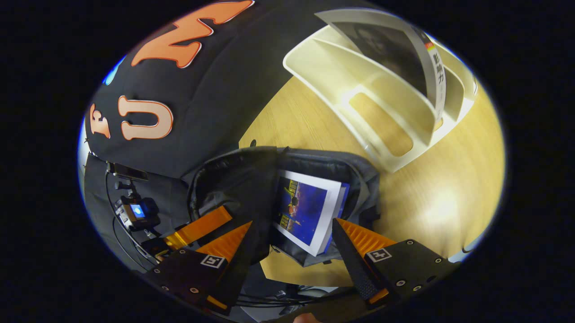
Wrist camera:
Q1. Work out how far the spot at <260, 129> is from the camera's viewpoint. Give it in cm. Roughly is fine. Just the number.
A1. 58

Q2. The spot at <396, 236> or the spot at <343, 124>: which one is farther away from the camera?
A2. spot at <343, 124>

Q3. please estimate depth for the spot at <357, 227>
Give it in cm. Roughly is fine. Just the number.
A3. 11

Q4. Is the camera more than 20 cm away from the spot at <187, 79>? (Y/N)
A4. Y

Q5. Based on this photo, what's the distance between the spot at <260, 129> and the spot at <357, 227> (cm)? Roughly is fine. Just the number.
A5. 56

Q6. I'm trying to figure out if the spot at <262, 140> or the spot at <366, 214> is closer to the camera. Which?
A6. spot at <366, 214>

